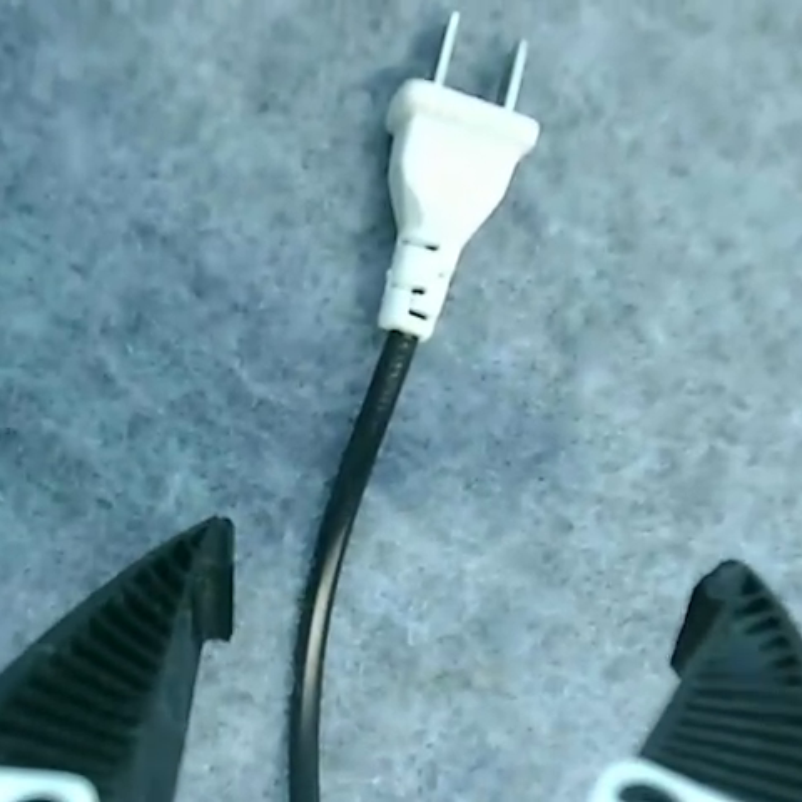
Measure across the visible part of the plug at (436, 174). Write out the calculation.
Actual size ≈ 1.9 cm
Opposite edges: (391, 150), (495, 207)
Size in the image = √((495 − 391)² + (207 − 150)²) = 119 px
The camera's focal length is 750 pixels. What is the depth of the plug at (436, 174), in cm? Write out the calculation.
Distance from the camera = focal length × actual size / size in the image = 750 × 1.9 / 119 = 12.0 cm
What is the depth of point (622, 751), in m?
0.138
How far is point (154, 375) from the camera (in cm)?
12.5
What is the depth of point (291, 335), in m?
0.127
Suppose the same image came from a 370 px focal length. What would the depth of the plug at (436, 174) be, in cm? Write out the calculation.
Distance from the camera = focal length × actual size / size in the image = 370 × 1.9 / 119 = 5.9 cm
